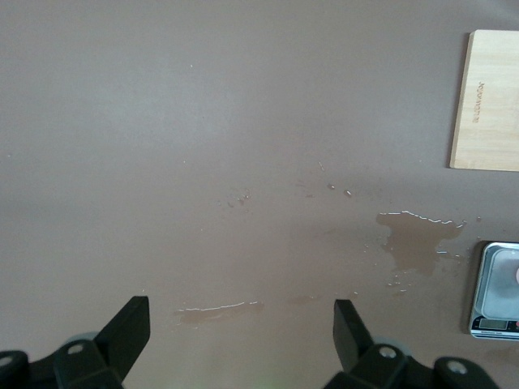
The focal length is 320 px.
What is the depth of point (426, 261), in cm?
62.8
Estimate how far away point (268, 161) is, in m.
0.600
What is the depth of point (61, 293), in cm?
66.0
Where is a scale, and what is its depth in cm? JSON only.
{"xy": [495, 319], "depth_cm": 60.9}
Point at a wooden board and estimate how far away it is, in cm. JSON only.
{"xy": [485, 143], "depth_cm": 57.5}
